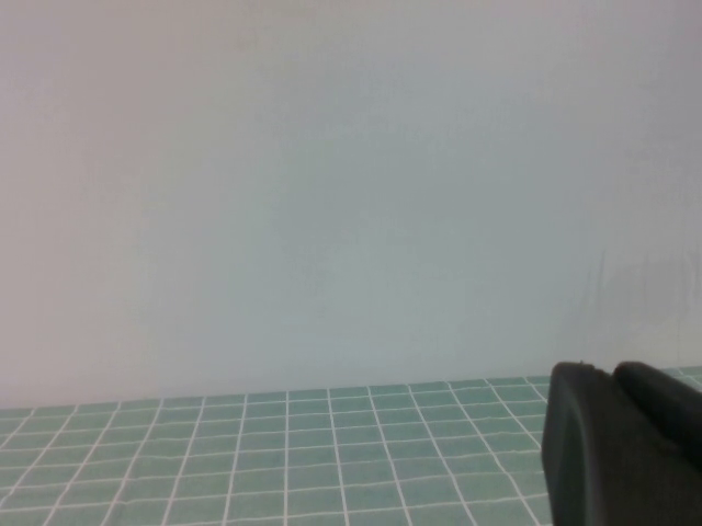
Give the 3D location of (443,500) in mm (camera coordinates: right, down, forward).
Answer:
(73, 172, 498)

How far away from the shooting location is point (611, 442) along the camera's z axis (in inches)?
3.23

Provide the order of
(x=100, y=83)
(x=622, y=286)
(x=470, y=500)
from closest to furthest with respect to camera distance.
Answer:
(x=470, y=500) → (x=100, y=83) → (x=622, y=286)

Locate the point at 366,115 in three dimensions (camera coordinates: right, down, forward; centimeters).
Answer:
(2.0, -15.1, 64.0)

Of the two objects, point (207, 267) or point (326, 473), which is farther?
point (207, 267)

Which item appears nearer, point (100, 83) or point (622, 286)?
point (100, 83)

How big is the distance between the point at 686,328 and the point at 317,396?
1.374 feet

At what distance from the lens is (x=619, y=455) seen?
0.079m

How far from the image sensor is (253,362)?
2.333 feet

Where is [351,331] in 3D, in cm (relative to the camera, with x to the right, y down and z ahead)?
(0.6, 6.5, 71.0)

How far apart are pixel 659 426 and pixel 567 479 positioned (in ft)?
0.065

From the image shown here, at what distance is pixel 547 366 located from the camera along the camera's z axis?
74.5 centimetres

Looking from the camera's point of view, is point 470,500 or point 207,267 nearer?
point 470,500

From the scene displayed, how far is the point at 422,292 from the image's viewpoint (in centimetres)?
70.4

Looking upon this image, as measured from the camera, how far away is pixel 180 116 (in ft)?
2.052

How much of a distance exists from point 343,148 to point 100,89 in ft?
0.756

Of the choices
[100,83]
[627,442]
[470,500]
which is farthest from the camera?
[100,83]

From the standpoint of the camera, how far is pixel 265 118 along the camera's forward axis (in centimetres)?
63.3

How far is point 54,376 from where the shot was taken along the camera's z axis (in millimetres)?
697

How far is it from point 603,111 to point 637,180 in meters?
0.083

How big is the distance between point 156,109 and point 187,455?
319 mm

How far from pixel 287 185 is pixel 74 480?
1.069ft

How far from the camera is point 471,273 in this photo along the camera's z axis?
70.3 cm
